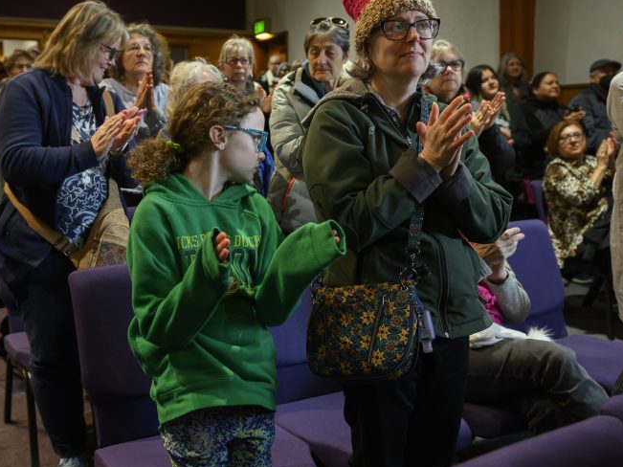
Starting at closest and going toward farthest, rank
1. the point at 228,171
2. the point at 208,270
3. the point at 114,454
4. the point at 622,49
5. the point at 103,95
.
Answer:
the point at 208,270
the point at 228,171
the point at 114,454
the point at 103,95
the point at 622,49

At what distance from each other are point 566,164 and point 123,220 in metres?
3.11

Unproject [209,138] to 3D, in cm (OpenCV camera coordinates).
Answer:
(-21, -19, 154)

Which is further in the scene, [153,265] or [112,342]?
[112,342]

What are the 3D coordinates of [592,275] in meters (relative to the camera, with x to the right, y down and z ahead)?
(1.68, 0.25, 4.62)

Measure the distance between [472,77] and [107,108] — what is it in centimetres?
309

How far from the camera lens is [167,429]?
1.50 m

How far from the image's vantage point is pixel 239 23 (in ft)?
44.1

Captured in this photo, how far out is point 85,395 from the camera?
2.83 metres

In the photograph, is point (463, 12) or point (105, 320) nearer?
point (105, 320)

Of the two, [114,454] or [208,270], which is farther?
[114,454]

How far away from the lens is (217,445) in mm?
1492

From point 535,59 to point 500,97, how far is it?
20.3ft

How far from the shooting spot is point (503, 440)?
2859 mm

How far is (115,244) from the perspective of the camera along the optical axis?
2.32 metres

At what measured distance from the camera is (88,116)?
2.42m

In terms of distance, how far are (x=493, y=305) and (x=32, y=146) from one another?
1494mm

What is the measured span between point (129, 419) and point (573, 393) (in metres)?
1.25

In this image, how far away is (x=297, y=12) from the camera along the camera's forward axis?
12083 mm

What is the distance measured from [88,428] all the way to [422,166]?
2.06 m

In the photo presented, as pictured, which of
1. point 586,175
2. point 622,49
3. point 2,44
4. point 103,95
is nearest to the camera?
point 103,95

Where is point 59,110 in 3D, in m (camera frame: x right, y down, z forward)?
(-0.77, -0.38, 2.30)

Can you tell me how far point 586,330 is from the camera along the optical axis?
173 inches
